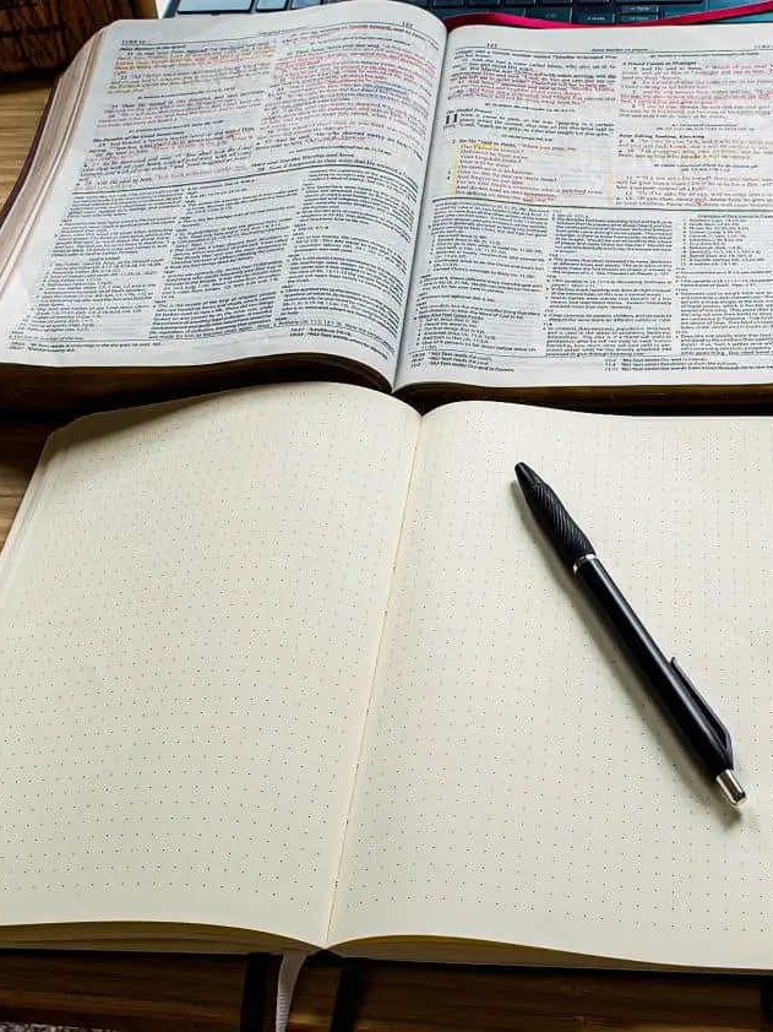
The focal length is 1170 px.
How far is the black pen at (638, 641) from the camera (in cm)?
53.2
